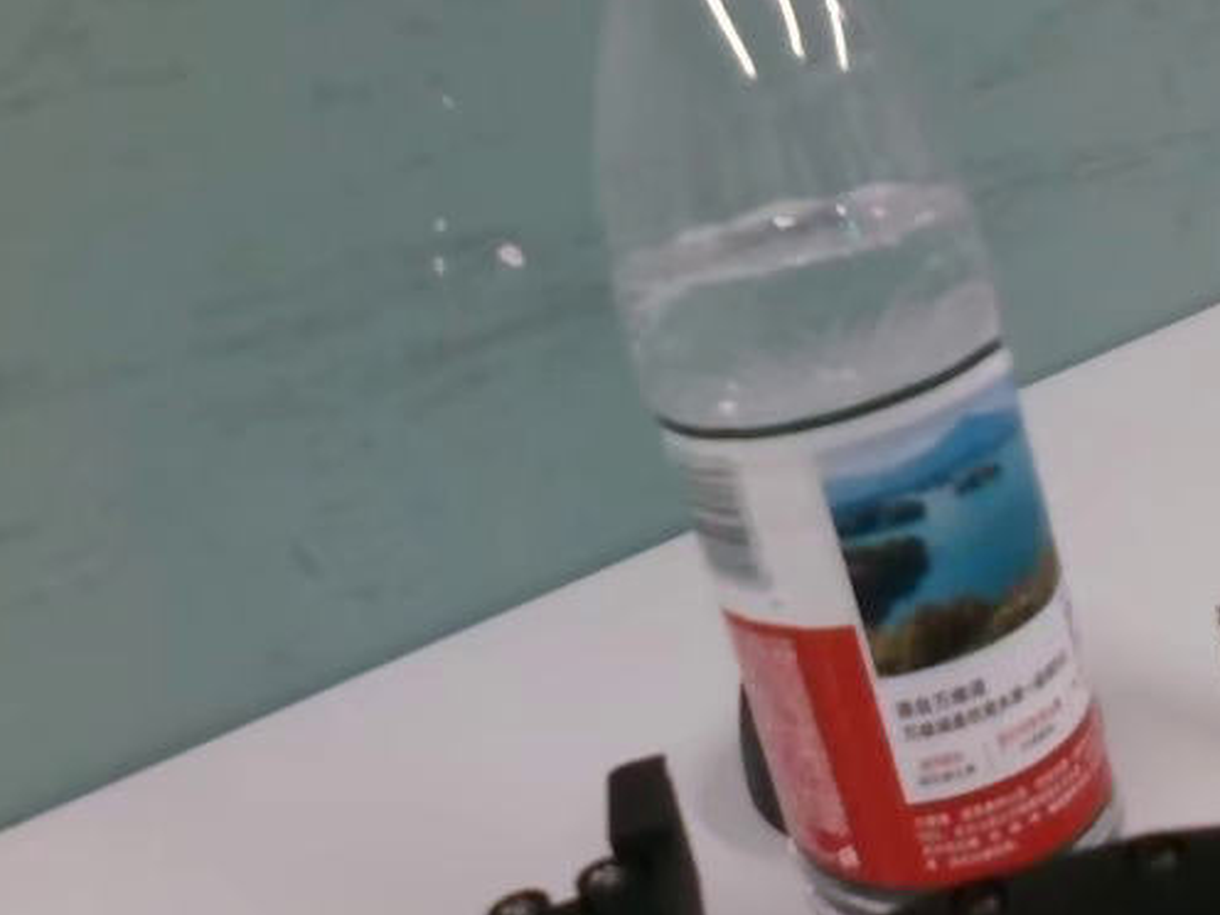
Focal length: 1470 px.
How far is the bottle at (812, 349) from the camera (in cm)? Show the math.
Physical size ~ 6.1 cm
Edge pixels: (646, 398), (994, 297)
Size in the image = sqrt((994 - 646)**2 + (398 - 297)**2) = 362 px
Distance from the camera = focal length * physical size / size in the image = 1470 * 6.1 / 362 = 24.8 cm
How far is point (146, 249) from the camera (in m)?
0.484
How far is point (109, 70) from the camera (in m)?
0.470
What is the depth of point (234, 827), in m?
0.450
